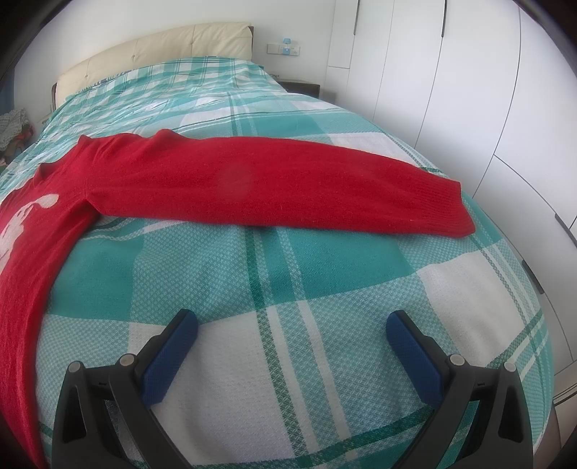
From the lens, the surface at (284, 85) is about 45.7 inches away.
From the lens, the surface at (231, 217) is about 5.4 inches away.
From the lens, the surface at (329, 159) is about 6.8 inches away.
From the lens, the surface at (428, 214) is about 5.7 inches away.
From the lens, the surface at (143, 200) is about 5.4 inches away.
